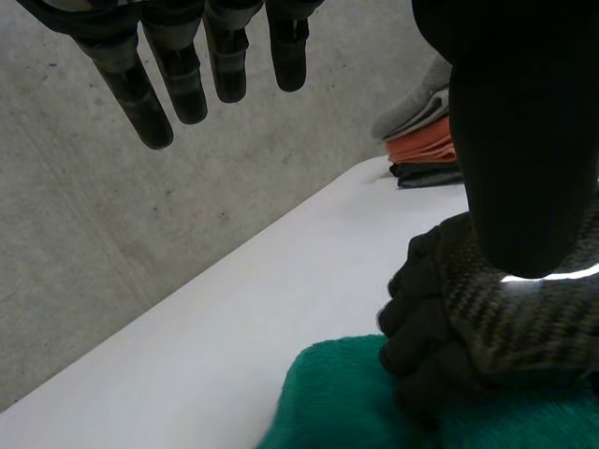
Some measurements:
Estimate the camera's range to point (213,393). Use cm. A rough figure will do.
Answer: About 37 centimeters.
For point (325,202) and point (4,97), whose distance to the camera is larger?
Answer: Point (325,202).
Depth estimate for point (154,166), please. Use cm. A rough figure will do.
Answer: About 67 centimeters.
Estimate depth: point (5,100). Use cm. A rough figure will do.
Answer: About 54 centimeters.
